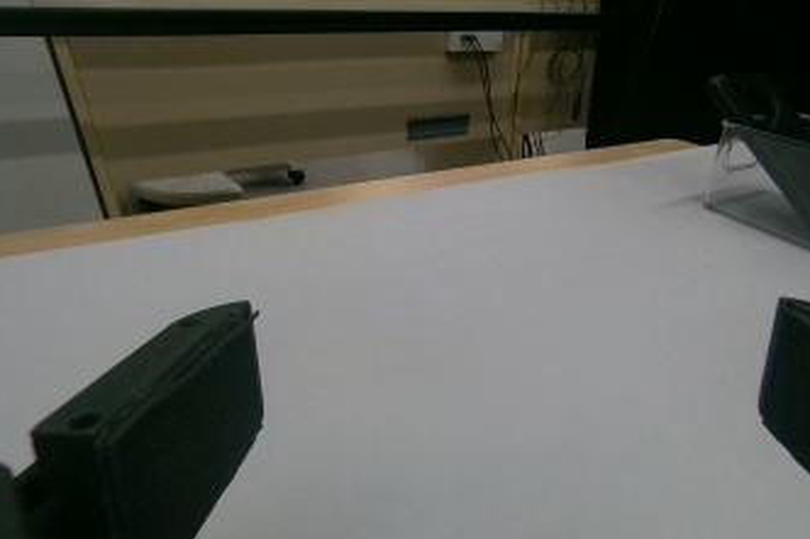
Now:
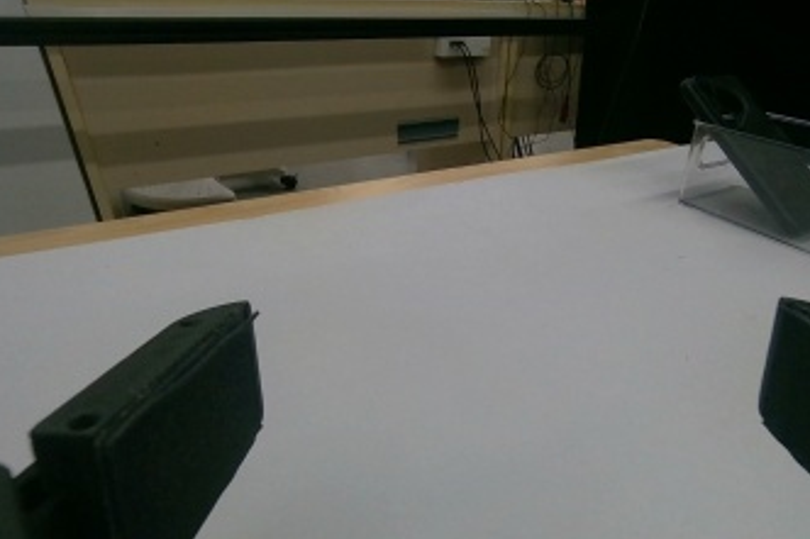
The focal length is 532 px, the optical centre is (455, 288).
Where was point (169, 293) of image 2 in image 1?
[167, 300]
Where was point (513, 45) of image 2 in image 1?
[525, 40]
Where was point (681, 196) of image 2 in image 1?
[706, 200]
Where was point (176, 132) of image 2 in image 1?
[183, 126]
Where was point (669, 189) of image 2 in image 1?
[693, 192]
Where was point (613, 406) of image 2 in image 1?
[642, 433]
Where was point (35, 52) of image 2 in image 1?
[41, 43]
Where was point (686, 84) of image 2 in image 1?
[715, 82]
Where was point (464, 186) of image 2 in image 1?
[477, 187]
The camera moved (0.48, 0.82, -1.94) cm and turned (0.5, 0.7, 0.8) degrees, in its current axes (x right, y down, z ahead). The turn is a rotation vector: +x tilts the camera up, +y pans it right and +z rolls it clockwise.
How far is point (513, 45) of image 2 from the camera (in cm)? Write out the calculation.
Same point in image 1: (525, 40)
Lens distortion: small
With the camera's turn undone = (525, 40) rotated by (-0.5, -0.7, -0.8) degrees = (515, 45)
Shift in x = 515 - 513 = 2 px, too small to triangulate
Estimated depth: about 163.0 cm
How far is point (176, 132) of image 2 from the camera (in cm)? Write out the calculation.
Same point in image 1: (183, 126)
Lens distortion: small
With the camera's turn undone = (183, 126) rotated by (-0.5, -0.7, -0.8) degrees = (173, 134)
Shift in x = 173 - 176 = -3 px, too small to triangulate
Estimated depth: about 129.7 cm
